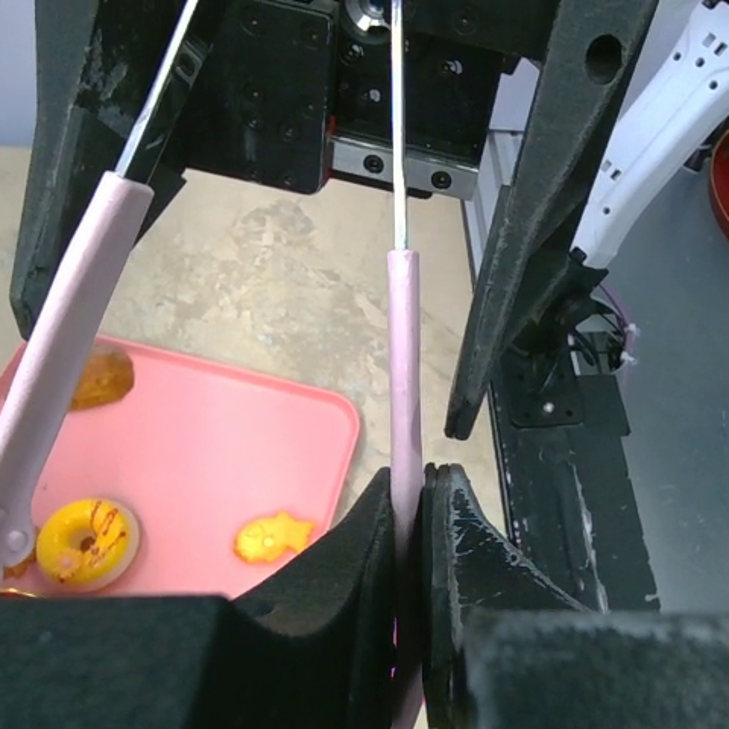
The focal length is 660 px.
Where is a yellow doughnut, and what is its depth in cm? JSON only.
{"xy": [87, 538], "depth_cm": 49.0}
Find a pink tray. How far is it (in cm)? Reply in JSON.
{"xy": [217, 448], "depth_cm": 55.2}
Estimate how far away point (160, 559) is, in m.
0.501
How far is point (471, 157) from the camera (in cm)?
18.7
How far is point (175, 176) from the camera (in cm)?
17.5
